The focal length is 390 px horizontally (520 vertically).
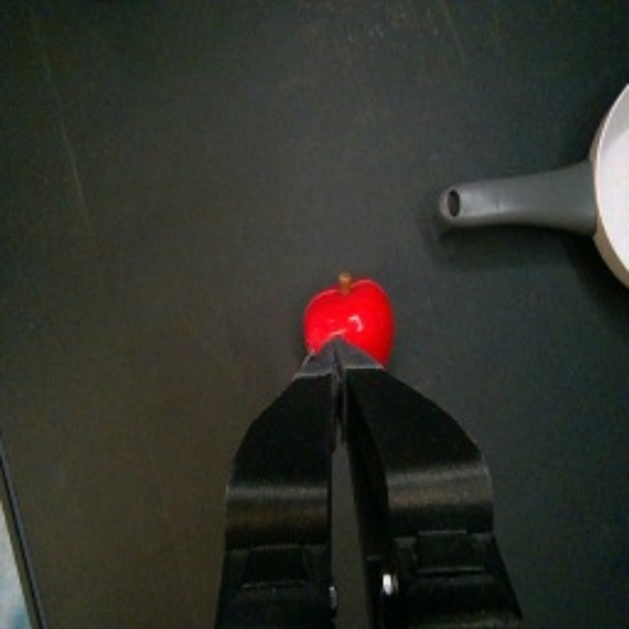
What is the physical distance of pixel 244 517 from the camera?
0.070 meters

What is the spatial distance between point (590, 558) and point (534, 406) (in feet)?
0.242

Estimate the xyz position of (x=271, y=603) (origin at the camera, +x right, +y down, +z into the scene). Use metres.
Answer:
(-0.008, 0.037, 0.064)

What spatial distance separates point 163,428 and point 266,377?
0.250 feet

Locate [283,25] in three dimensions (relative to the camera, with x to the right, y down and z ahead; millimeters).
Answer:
(-24, -157, 281)

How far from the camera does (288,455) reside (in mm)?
77

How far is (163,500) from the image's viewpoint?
0.849 ft

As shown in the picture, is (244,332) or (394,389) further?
(244,332)

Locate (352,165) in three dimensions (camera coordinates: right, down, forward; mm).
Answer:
(25, -76, 267)

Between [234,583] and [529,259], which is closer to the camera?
[234,583]

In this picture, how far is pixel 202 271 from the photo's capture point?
0.270 metres

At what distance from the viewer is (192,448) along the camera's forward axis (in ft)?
0.853

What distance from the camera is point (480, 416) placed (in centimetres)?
24.5

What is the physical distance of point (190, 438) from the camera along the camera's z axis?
261 millimetres

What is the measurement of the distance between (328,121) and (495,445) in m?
0.197

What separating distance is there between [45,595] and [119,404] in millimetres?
111

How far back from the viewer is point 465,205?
0.766ft

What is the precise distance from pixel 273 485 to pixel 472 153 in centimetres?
24.3

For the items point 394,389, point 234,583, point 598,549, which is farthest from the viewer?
point 598,549

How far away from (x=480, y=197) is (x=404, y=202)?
0.049 m

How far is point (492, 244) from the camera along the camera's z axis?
0.253 meters

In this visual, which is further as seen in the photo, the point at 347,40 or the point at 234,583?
the point at 347,40

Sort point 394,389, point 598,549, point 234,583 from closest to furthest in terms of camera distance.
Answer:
point 234,583
point 394,389
point 598,549
